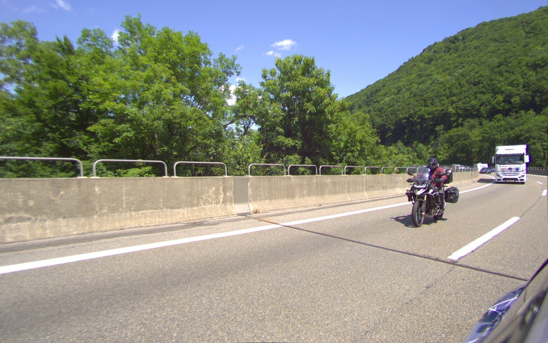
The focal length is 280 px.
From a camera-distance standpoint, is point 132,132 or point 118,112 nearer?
point 132,132

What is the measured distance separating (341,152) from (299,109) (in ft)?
19.4

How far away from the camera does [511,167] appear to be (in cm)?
2938

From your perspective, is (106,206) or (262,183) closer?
(106,206)

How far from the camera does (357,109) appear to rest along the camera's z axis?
2754 centimetres

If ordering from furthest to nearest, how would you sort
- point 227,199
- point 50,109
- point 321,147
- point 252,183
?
point 321,147, point 50,109, point 252,183, point 227,199

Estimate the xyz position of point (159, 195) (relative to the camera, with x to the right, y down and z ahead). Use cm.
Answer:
(-284, 66, 730)

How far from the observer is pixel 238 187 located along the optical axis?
891 centimetres

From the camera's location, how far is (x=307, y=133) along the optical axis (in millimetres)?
22403

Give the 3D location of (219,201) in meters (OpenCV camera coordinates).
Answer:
(-1.51, 0.95, 8.45)

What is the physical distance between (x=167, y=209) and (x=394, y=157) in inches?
1125

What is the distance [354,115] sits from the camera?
2867 cm

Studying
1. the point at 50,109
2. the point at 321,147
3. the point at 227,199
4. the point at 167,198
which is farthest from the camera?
the point at 321,147

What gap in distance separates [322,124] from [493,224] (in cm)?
1290

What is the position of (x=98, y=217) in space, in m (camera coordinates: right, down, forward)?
(-3.88, 1.06, 6.38)

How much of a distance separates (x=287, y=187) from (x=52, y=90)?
13.2 metres

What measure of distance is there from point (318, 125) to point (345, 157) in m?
3.66

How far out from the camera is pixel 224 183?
860 centimetres

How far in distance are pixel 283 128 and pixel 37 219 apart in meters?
15.9

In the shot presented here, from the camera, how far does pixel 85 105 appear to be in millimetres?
15840

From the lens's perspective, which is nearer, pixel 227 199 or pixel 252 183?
pixel 227 199

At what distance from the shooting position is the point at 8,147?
2148cm

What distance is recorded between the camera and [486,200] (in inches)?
513
